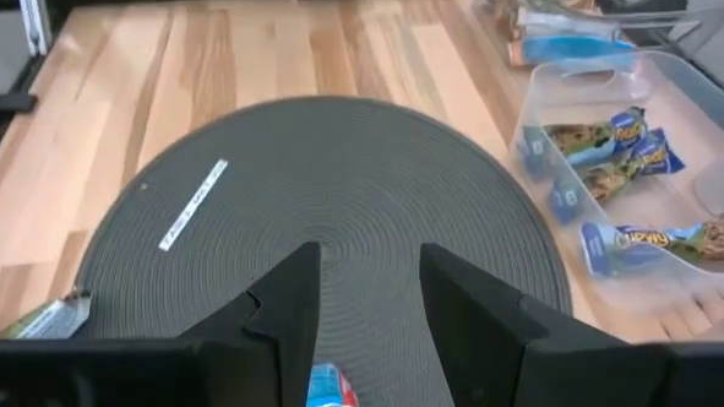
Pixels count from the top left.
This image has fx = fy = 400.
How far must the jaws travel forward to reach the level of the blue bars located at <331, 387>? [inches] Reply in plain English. The forward offset of the blue bars located at <331, 387> from the gripper's fingertips along the gripper's pointing direction is 3.3 inches.
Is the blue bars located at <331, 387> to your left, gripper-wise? Yes
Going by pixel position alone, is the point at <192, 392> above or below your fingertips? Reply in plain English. In the image, the point at <192, 392> is below the fingertips.
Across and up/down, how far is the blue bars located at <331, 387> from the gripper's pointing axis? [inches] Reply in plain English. The alignment correction needed for the blue bars located at <331, 387> in the end effector's frame is 0.5 inches left and 5.5 inches down.
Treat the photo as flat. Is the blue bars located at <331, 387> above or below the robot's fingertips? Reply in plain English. The blue bars located at <331, 387> appears below the robot's fingertips in the photo.
